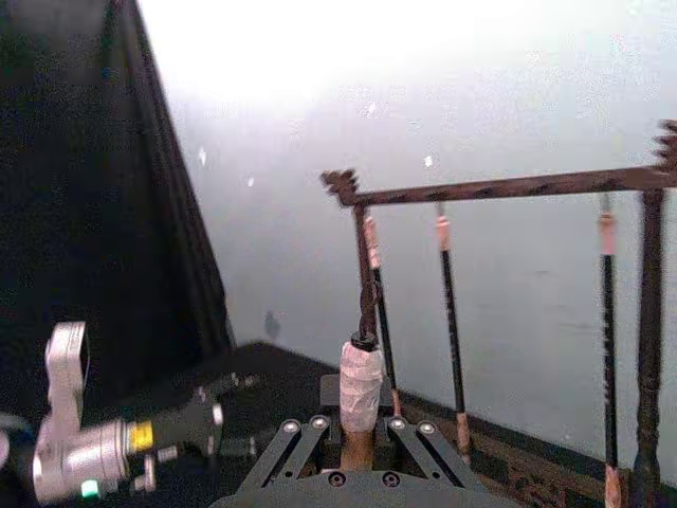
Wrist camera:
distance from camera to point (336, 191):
18in
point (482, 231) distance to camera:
20in
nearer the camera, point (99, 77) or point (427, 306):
point (427, 306)
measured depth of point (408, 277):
24in
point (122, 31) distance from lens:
38in
